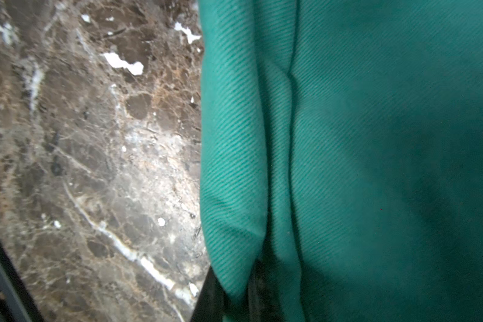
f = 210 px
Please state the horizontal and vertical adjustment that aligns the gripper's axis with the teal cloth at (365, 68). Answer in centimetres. The gripper should go 5.8 cm right and 7.7 cm up.
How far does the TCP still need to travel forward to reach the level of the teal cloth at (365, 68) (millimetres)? I'd say 34 mm.
